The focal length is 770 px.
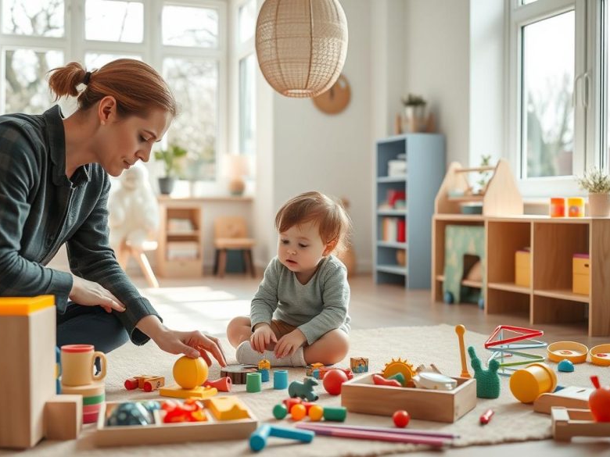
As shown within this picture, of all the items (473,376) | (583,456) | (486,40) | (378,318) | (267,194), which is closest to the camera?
(583,456)

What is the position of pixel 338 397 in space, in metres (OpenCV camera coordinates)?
(0.08, 0.43, 1.99)

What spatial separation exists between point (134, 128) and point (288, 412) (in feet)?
2.45

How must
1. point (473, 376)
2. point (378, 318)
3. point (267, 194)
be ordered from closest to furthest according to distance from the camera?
point (473, 376) → point (378, 318) → point (267, 194)

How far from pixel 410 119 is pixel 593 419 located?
12.7ft

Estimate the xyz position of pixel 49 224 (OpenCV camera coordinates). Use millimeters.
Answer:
(-622, -10, 1863)

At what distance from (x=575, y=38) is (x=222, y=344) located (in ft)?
9.00

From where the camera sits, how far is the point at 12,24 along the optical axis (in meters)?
6.27

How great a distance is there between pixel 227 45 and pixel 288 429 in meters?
5.83

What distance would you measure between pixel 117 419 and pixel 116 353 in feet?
3.61

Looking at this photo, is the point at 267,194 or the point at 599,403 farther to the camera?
the point at 267,194

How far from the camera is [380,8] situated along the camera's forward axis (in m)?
5.90

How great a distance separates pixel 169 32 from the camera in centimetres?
678

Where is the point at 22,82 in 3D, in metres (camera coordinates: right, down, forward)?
(-2.33, -1.20, 6.28)

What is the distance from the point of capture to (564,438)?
1661 millimetres

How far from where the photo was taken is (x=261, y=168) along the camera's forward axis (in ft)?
21.1

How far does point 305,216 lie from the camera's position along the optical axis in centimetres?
240

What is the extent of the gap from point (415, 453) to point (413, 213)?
3.83 metres

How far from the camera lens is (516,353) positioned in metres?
2.50

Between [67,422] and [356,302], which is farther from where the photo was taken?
[356,302]

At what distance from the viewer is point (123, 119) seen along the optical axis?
176 cm

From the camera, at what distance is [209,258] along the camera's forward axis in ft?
22.1

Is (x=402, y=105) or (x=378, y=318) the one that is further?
(x=402, y=105)
